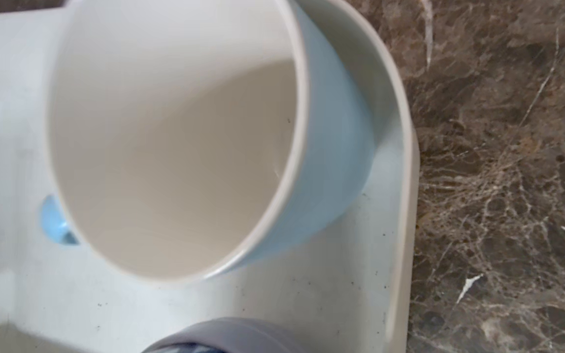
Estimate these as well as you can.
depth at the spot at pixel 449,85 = 15.0cm
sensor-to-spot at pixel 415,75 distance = 15.8cm
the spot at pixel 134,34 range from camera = 10.8cm
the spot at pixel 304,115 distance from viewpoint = 6.7cm
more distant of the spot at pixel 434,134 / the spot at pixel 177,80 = the spot at pixel 434,134
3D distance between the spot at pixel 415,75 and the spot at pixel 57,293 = 28.6cm
